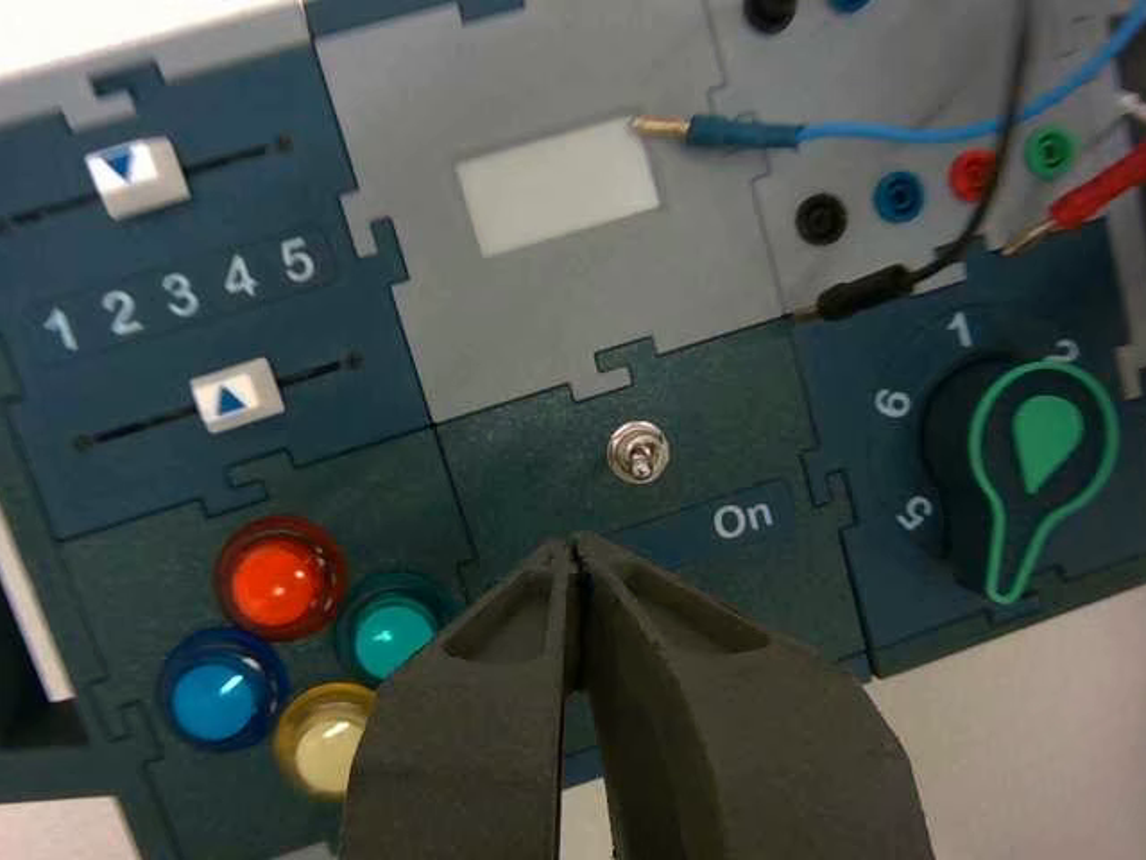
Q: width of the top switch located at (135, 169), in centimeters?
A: Roughly 1.9 centimeters.
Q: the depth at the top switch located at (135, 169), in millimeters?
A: Roughly 174 millimeters.
